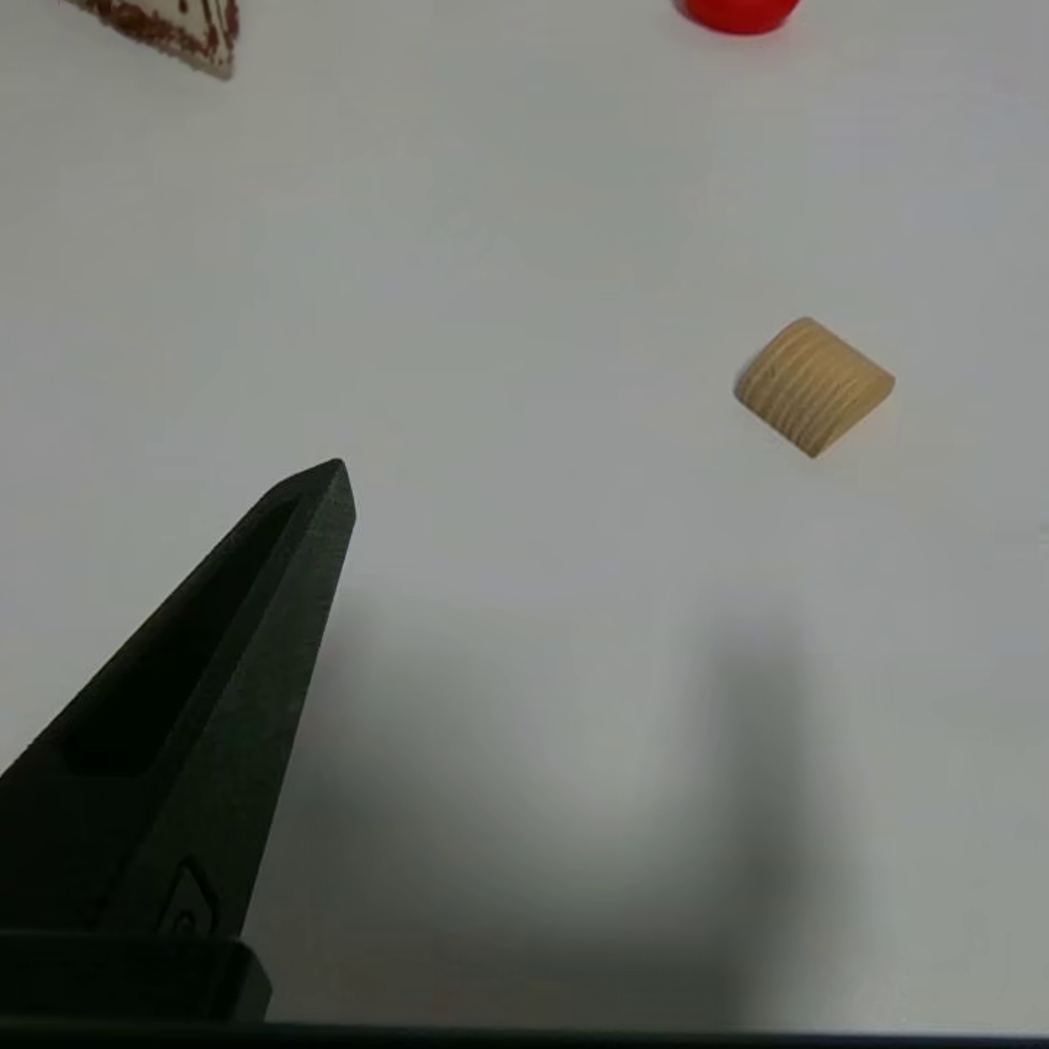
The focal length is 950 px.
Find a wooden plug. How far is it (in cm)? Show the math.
Pixel: (812, 386)
Edges: (763, 348), (859, 422)
Span in pixels = sqrt((859 - 763)^2 + (422 - 348)^2) = 121 px
True span ≈ 3.3 cm
Distance = focal length * true span / span in pixels = 950 * 3.3 / 121 = 25.9 cm
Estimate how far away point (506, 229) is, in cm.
30.1
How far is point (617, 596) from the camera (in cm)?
22.8
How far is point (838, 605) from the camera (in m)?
0.235
